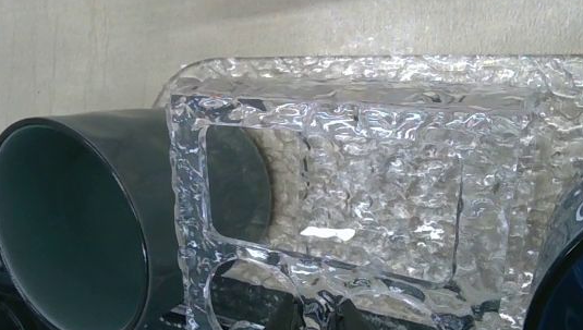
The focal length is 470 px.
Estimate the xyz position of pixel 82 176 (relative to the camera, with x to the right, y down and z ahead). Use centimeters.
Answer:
(-9.6, 0.6, 22.5)

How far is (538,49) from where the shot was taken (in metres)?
0.167

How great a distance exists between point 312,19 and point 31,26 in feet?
0.655

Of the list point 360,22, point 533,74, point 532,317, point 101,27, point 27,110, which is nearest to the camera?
point 532,317

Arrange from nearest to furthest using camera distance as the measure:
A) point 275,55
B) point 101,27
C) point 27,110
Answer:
1. point 275,55
2. point 101,27
3. point 27,110

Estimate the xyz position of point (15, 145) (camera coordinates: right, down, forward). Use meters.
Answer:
(-0.105, -0.007, 0.189)

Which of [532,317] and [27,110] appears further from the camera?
[27,110]

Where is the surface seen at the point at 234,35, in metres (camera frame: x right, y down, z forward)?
(-0.027, -0.062, 0.234)

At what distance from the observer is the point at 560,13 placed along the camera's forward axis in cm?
16.1

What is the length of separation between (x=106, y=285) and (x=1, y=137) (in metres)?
0.075

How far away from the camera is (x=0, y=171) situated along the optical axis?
0.196m

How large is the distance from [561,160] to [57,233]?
0.214 m

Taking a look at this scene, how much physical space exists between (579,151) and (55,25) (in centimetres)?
29.2

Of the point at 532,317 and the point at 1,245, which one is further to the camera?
the point at 1,245

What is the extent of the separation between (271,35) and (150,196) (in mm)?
100

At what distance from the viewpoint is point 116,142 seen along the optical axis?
16.7 cm

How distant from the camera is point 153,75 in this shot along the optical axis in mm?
266

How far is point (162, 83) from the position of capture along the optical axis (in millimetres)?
263

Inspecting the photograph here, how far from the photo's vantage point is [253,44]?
229 millimetres

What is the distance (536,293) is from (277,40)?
16.2 cm

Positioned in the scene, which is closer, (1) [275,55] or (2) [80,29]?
(1) [275,55]

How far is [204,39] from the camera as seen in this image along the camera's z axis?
243 millimetres

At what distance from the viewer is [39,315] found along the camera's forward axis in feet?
0.650
